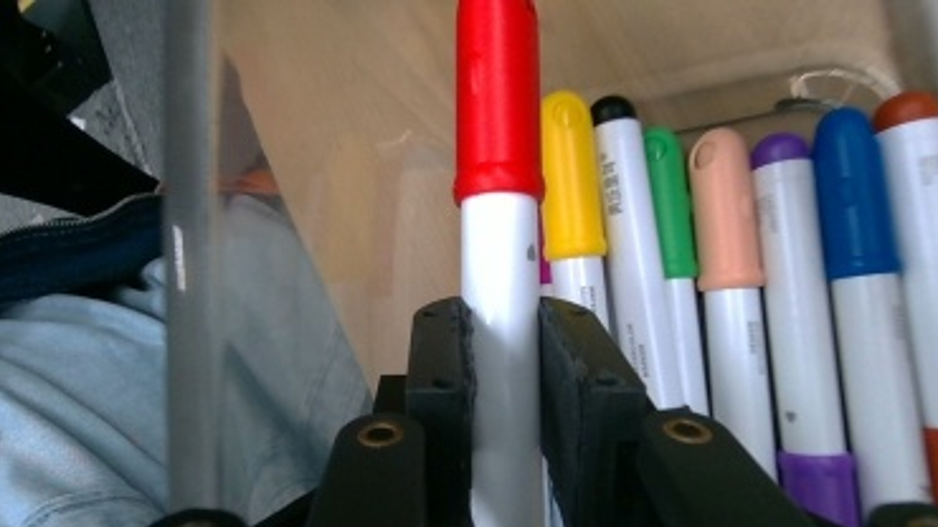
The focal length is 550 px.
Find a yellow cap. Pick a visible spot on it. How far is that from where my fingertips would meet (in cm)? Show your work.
Where the fingertips would meet: pixel (496, 336), depth ≈ 11.2 cm
Yellow cap: pixel (566, 138), depth ≈ 15.6 cm
Forward = object depth - fingertip depth = 15.6 - 11.2 = 4.4 cm
Right of the fingertips ≈ 2.3 cm
Down from the fingertips ≈ -5.4 cm
Distance = sqrt(forward^2 + right^2 + down^2) = sqrt(4.4^2 + 2.3^2 + (-5.4)^2) = 7.3 cm
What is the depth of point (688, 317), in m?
0.157
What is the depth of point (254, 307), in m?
0.269
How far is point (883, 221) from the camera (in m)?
0.144
